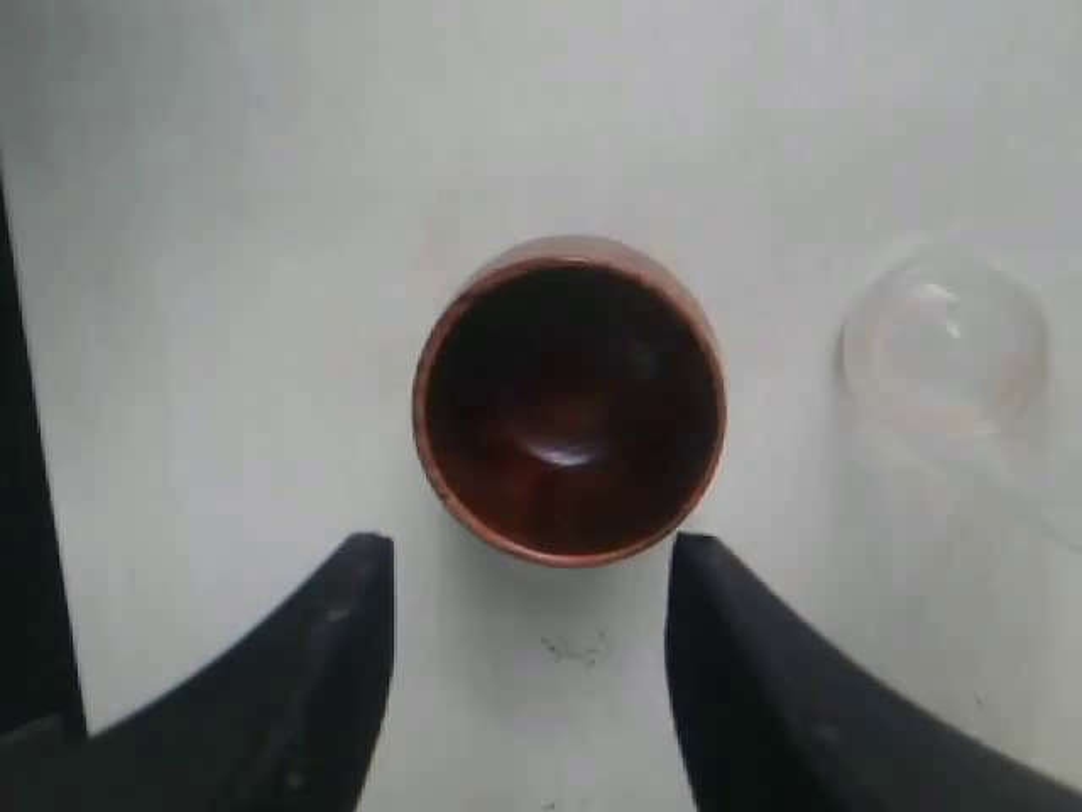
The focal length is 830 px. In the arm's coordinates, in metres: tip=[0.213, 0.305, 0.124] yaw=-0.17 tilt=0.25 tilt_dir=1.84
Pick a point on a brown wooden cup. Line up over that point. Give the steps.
Brown wooden cup: at (568, 384)
Going straight down, the gripper lands at: (572, 428)
Error right in the image ≈ -0.002 m
Error up in the image ≈ 0.012 m
Image right, in the arm's axes = (cos(yaw), sin(yaw)) = (cos(-0.17), sin(-0.17)) = (0.986, -0.169)
Image up, in the arm's axes = (-sin(yaw), cos(yaw)) = (0.169, 0.986)
Move = error right × image right + error up × image up = -0.002 × (0.986, -0.169) + 0.012 × (0.169, 0.986) = (0.000, 0.012) m
Goal = tip + move = (0.213, 0.305) + (0.000, 0.012) = (0.213, 0.317) m
Length of the move = √(0.000² + 0.012²) = 0.012 m
Lined up already (within 0.02 m)? 0.012 < 0.02, so yes
